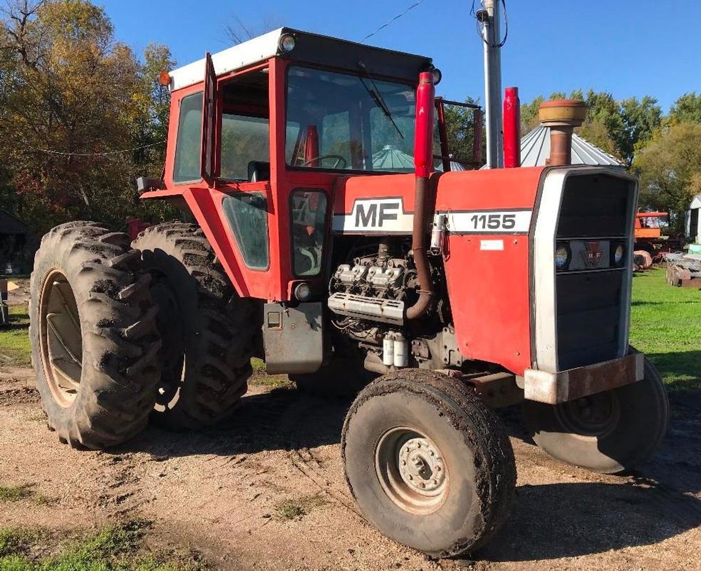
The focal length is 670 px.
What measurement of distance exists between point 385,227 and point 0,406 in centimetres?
407

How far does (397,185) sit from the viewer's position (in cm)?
392

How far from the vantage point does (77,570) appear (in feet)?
10.3

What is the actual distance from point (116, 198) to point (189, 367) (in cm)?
2239

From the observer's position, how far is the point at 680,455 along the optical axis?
15.2 feet

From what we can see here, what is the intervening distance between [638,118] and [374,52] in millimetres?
59867

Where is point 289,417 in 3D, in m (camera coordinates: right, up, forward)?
(-0.50, -1.10, 5.54)

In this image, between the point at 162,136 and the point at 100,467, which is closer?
the point at 100,467

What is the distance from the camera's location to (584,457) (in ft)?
14.2

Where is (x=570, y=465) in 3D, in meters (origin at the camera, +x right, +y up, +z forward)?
(1.45, -1.19, 4.41)

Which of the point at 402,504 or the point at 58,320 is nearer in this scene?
the point at 402,504

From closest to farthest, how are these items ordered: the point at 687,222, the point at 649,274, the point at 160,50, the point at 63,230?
the point at 63,230 < the point at 649,274 < the point at 160,50 < the point at 687,222

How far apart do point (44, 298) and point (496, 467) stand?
391cm

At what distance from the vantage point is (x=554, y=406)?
14.5 ft

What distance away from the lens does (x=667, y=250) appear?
2809 cm

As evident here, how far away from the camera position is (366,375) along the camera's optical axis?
228 inches

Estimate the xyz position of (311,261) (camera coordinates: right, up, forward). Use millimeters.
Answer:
(-256, 161, 4441)

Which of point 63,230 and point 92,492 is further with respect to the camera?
point 63,230

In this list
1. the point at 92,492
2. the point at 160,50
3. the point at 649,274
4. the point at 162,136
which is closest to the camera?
the point at 92,492

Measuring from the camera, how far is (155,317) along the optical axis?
4590 millimetres

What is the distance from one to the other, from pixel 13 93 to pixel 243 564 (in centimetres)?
2396

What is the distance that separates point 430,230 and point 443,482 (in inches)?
53.0

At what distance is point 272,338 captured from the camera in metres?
4.54
